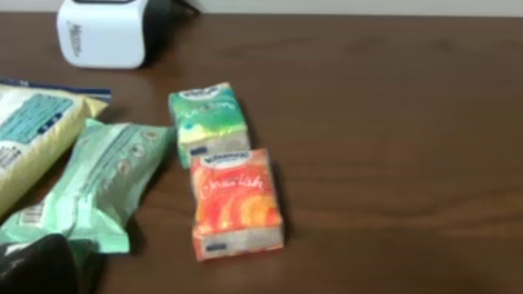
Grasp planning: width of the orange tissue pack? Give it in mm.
47 millimeters
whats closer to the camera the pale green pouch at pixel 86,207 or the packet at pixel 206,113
the pale green pouch
